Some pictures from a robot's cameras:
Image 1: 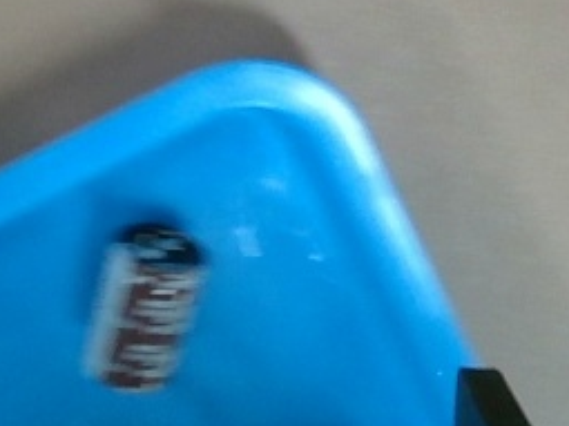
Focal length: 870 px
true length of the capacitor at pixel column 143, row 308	5 centimeters
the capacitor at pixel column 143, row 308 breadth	3 centimeters
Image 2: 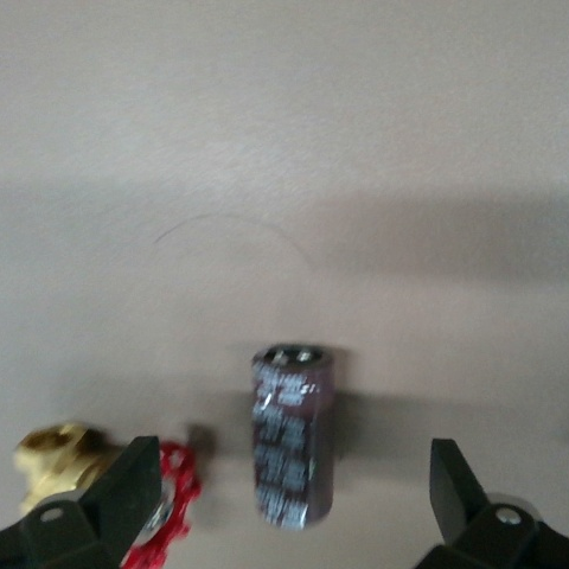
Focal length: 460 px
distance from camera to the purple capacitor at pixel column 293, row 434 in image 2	16 centimeters
